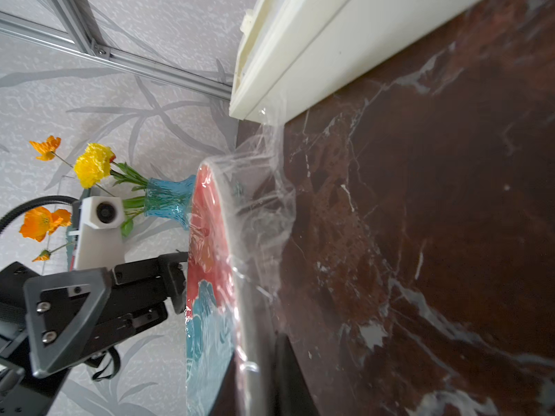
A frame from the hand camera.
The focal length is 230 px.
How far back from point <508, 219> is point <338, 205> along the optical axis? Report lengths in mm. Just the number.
100

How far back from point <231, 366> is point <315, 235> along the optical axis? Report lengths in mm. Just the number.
153

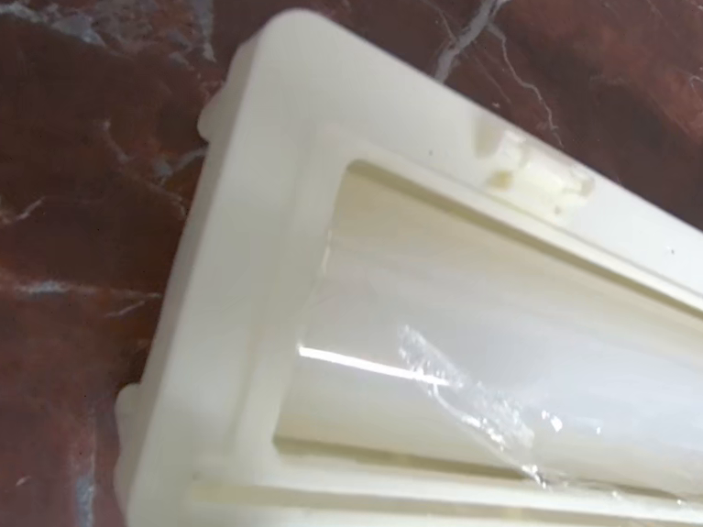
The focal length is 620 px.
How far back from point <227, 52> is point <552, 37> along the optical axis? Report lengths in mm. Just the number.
44

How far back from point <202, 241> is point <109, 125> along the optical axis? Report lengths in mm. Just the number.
66

